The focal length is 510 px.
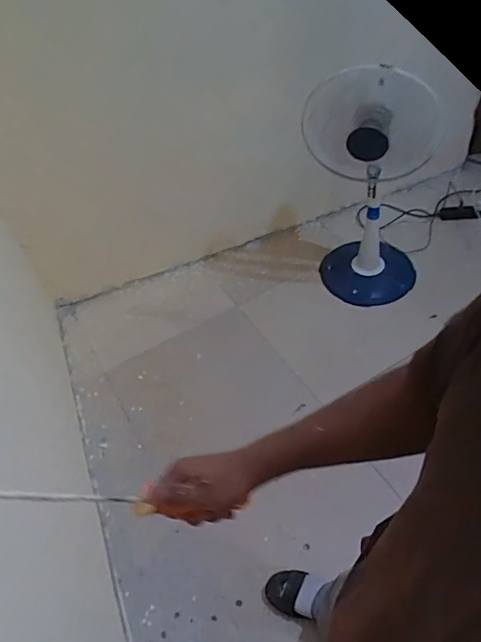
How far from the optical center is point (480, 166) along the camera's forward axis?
2.153 metres

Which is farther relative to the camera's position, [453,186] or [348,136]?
[453,186]

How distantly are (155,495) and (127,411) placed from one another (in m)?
1.416

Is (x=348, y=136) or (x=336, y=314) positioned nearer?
(x=348, y=136)

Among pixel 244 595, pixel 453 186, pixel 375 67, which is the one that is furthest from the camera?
pixel 453 186

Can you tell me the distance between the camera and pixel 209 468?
533mm

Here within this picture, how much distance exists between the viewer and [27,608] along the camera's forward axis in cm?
135.3

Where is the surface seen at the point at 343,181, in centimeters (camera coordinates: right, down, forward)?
(35.2, -48.0, 175.8)

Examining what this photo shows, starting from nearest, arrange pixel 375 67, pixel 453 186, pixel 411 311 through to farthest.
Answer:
pixel 375 67
pixel 411 311
pixel 453 186

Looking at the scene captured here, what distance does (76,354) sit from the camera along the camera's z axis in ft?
6.563

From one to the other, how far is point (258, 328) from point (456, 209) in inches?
37.28

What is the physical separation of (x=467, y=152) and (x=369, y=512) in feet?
5.119

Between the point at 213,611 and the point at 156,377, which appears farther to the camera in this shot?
the point at 156,377

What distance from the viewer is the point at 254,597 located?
1.387 metres

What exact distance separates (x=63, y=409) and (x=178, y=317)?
0.577 meters

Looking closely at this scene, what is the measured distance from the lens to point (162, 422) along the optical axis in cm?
185.4

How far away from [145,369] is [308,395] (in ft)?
2.042

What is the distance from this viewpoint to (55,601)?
1.391m

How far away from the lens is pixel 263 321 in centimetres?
202.7

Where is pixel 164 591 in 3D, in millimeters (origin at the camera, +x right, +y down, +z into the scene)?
(-213, 756, 1432)

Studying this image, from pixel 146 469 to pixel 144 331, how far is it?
1.866 feet

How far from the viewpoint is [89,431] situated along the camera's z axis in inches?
70.81

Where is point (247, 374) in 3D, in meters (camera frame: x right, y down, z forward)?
(0.025, 0.202, 1.925)
